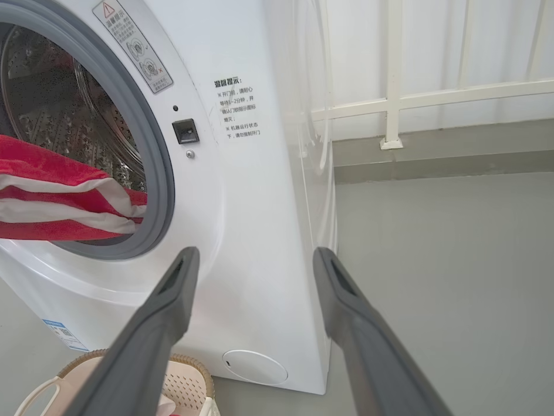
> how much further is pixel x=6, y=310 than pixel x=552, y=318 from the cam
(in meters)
0.261 m.
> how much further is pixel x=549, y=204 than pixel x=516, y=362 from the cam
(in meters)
0.299 m.
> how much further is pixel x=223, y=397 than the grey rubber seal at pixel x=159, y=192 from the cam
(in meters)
0.179 m.
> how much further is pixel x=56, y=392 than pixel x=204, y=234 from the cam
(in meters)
0.086 m.
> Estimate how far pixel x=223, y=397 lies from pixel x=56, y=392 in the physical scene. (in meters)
0.265 m.
